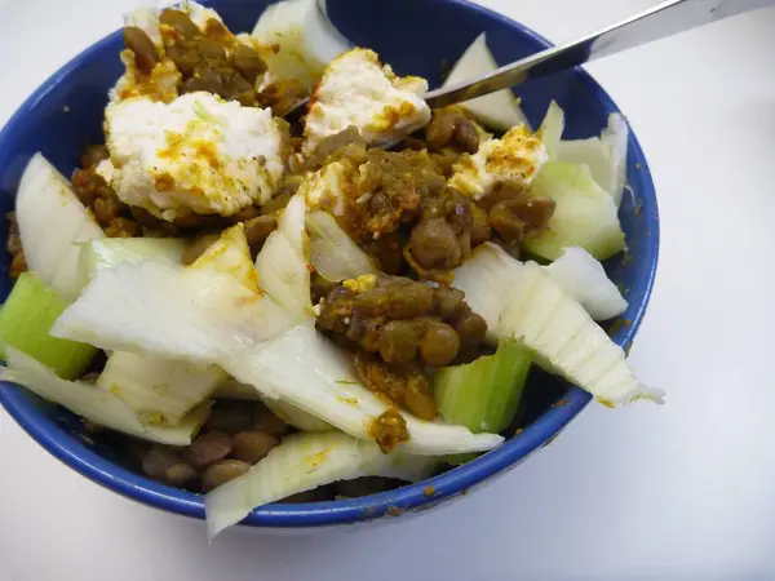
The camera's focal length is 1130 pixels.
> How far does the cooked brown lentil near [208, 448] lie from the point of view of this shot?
Estimated at 19.5 cm.
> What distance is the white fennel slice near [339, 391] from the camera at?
Roughly 19.0 cm from the viewpoint.
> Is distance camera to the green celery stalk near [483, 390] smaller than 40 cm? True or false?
true
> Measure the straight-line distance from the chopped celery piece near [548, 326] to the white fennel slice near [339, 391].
That's roughly 3.8 cm.
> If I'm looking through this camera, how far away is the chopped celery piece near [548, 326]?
Somewhere near 19.8 cm.
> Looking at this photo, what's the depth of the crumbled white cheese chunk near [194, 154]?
The camera is 20.8 cm from the crumbled white cheese chunk near [194, 154].
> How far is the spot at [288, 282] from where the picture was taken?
Its depth is about 20.1 cm.
